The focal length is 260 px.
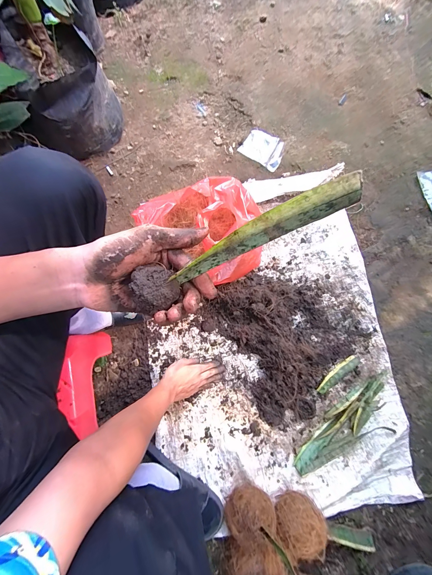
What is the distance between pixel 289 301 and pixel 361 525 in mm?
553

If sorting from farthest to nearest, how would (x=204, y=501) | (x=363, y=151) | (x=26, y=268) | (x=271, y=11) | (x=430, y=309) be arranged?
1. (x=271, y=11)
2. (x=363, y=151)
3. (x=430, y=309)
4. (x=204, y=501)
5. (x=26, y=268)

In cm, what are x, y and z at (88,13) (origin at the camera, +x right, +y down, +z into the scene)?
(-37.8, -81.2, 76.5)

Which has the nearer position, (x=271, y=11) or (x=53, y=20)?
(x=53, y=20)

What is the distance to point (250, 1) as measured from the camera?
3.151ft

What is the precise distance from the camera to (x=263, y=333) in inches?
27.07

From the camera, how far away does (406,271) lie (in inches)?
29.18

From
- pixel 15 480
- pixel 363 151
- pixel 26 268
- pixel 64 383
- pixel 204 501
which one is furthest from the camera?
pixel 363 151

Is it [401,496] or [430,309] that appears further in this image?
[430,309]

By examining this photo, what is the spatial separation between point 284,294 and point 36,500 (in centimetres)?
60.9

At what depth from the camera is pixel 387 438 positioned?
62.8 centimetres

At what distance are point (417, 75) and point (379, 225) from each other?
62.4 centimetres

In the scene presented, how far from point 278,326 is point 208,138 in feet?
2.123

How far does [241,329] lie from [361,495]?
48.4 centimetres

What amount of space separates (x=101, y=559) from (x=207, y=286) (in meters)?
0.287

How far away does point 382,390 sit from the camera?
0.671m

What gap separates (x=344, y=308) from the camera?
71.2 cm

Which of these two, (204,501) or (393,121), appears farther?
(393,121)

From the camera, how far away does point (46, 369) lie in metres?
0.405

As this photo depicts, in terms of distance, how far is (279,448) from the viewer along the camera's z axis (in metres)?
0.635

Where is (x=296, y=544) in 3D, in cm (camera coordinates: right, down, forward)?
(16.1, 51.8, 52.0)

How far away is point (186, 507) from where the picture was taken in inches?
16.38

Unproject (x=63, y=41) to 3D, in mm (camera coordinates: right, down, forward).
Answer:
(-392, -635, 666)
